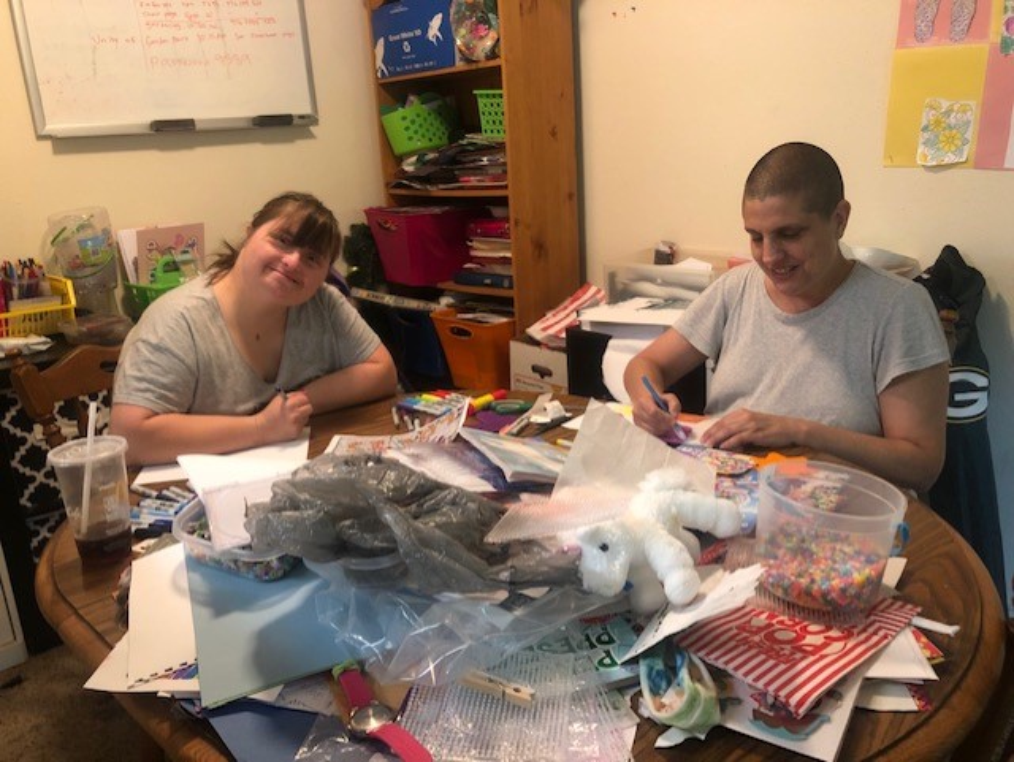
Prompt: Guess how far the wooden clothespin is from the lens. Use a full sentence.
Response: Seen from the camera, the wooden clothespin lies at a depth of 106.7 cm.

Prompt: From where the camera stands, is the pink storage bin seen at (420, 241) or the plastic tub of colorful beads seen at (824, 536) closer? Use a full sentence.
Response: From the camera's viewpoint, the closer of the pink storage bin seen at (420, 241) and the plastic tub of colorful beads seen at (824, 536) is the plastic tub of colorful beads.

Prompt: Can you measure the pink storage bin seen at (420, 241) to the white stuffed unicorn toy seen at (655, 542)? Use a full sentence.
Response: distance from the pink storage bin seen at (420, 241) to the white stuffed unicorn toy seen at (655, 542) is roughly 196.3 cm

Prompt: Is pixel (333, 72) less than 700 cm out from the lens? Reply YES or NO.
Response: YES

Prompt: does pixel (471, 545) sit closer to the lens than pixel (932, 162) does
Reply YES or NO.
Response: YES

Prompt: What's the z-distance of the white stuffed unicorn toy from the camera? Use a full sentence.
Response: Along the camera's viewing axis, the white stuffed unicorn toy is 112.3 cm out.

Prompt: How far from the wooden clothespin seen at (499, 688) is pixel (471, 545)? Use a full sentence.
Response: The vector from pixel (471, 545) to the wooden clothespin seen at (499, 688) has a length of 14.4 cm.

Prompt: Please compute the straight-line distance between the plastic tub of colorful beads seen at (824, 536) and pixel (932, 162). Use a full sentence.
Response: Pixel (932, 162) lies at a distance from the plastic tub of colorful beads seen at (824, 536) of about 119.1 cm.

